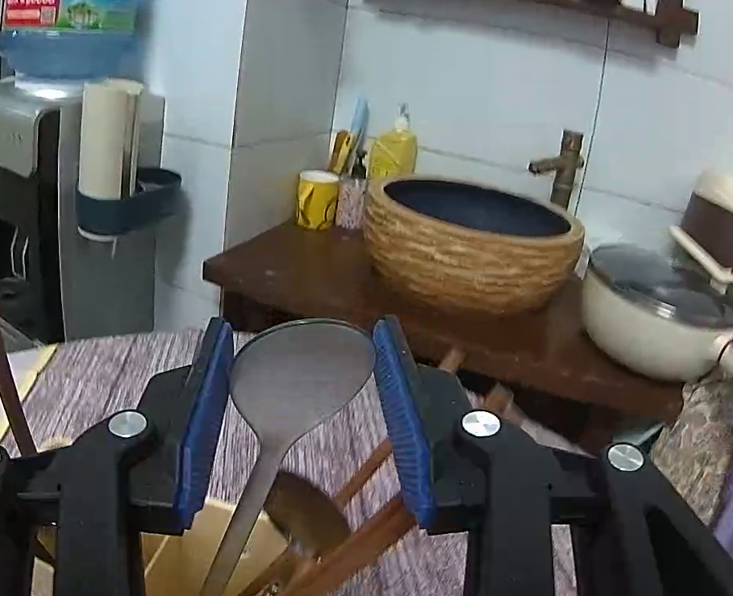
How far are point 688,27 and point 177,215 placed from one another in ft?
3.559

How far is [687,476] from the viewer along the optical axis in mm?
612

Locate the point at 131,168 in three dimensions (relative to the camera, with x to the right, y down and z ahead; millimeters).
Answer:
(-341, -182, 647)

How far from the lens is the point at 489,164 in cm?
102.4

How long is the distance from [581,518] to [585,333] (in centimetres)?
75.9

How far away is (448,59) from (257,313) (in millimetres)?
659

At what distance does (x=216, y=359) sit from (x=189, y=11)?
821 mm

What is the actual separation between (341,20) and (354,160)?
322mm

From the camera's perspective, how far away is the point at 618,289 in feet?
2.049

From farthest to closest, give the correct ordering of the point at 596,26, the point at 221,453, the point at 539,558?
1. the point at 596,26
2. the point at 221,453
3. the point at 539,558

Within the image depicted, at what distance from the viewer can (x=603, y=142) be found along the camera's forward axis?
92.3 centimetres

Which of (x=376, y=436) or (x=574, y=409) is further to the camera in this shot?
(x=574, y=409)

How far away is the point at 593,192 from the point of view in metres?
0.971

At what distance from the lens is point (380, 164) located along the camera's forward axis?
1.018 metres

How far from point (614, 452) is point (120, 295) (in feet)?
3.028

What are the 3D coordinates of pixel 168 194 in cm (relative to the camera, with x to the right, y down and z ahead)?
(-32.4, -16.3, 75.4)

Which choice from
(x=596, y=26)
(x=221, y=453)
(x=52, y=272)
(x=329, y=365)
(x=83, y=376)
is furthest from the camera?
(x=596, y=26)

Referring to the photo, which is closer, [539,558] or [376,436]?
[539,558]

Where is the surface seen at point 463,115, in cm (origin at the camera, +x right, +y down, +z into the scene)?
(21.5, -38.1, 100.2)

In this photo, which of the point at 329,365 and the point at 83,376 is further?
the point at 83,376

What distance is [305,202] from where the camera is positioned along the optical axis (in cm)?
99.7

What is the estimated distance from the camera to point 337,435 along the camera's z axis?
0.482 metres

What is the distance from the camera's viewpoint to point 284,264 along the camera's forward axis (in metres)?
0.835
